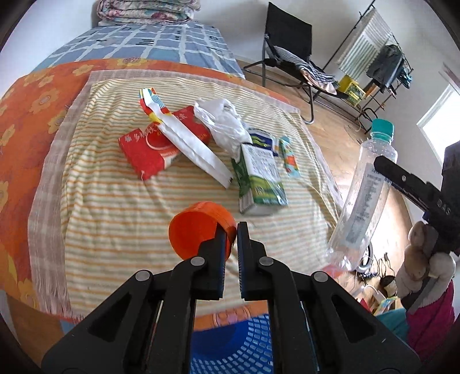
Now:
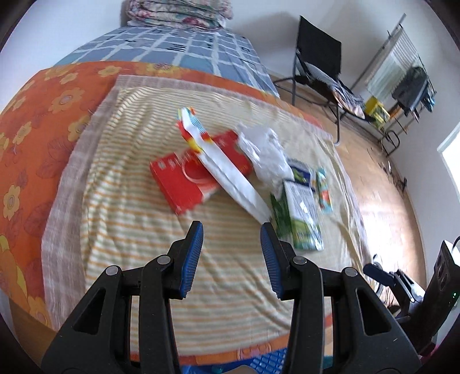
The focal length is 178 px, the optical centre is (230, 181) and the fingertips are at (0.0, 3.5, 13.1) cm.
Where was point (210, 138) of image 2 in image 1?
[170, 112]
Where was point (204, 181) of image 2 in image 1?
[166, 149]
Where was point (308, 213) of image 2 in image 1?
[268, 172]
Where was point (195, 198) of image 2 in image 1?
[157, 163]
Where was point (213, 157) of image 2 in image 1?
[172, 127]
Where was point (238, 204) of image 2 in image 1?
[197, 166]
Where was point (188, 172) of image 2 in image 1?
[151, 142]
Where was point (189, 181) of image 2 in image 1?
[151, 150]
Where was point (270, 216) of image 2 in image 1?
[230, 177]
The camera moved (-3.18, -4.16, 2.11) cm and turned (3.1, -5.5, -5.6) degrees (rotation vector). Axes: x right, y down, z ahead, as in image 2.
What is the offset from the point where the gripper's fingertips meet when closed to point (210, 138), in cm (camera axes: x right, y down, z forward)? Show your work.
Match in image 1: (170, 112)
Lens distortion: too large to triangulate
Depth ≈ 24.3 cm
Right of the camera ≈ -2.8 cm
Down from the camera ≈ -6.1 cm
Offset = (right, down, depth) − fingertips = (-2.8, -6.1, 24.3) − (0.0, 3.5, 13.1) = (-2.8, -9.6, 11.2) cm
Between the fingers? no
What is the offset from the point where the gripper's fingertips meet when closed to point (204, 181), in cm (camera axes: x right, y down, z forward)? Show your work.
Match in image 1: (166, 149)
Lens distortion: too large to triangulate
Depth ≈ 23.0 cm
Right of the camera = (x − centre x) × depth / focal length = (204 − 230) × 23.0 / 178 = -3.4 cm
Down from the camera = (y − centre y) × depth / focal length = (181 − 181) × 23.0 / 178 = 0.0 cm
Offset = (right, down, depth) − fingertips = (-3.4, 0.0, 23.0) − (0.0, 3.5, 13.1) = (-3.4, -3.5, 9.9) cm
Between the fingers? no
